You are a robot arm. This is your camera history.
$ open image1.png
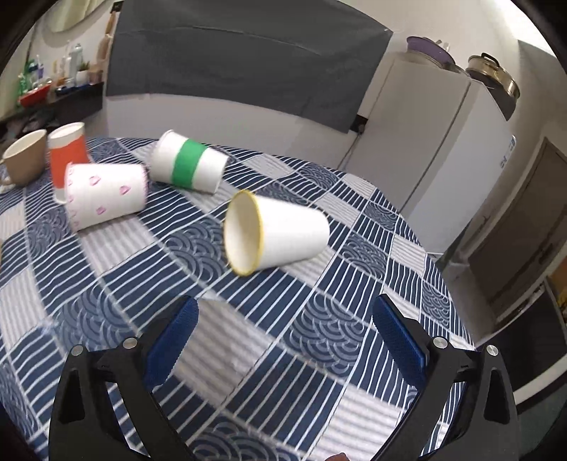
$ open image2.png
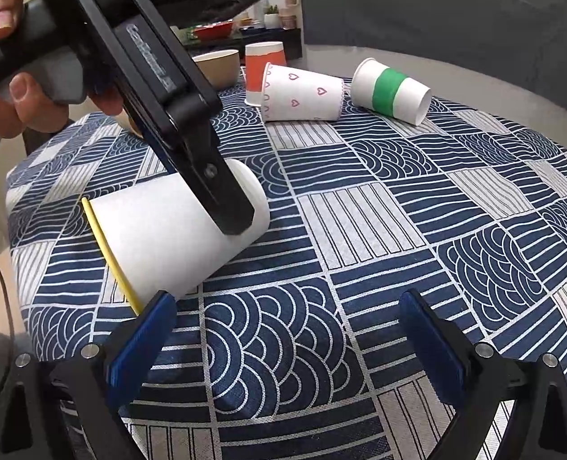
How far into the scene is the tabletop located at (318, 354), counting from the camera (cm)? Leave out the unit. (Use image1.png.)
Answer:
17.1
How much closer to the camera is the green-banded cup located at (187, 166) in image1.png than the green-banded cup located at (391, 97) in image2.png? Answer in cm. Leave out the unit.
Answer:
5.0
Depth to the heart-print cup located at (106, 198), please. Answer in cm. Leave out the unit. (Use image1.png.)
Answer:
15.8
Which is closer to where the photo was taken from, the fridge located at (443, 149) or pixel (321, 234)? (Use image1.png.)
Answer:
pixel (321, 234)
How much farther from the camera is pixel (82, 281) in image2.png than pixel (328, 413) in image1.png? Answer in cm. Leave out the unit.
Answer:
3.0
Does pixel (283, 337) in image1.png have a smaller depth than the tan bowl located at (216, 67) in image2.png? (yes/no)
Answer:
Yes
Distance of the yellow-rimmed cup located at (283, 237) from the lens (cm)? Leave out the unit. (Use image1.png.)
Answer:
18.3
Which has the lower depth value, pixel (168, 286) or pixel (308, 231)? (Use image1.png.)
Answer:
pixel (168, 286)
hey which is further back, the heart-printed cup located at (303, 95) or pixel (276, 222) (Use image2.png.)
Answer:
heart-printed cup located at (303, 95)
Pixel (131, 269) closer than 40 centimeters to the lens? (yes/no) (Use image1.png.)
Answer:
Yes
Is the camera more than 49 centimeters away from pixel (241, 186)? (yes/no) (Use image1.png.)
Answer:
No
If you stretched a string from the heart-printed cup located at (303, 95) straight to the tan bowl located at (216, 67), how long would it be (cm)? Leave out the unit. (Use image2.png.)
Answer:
23.6
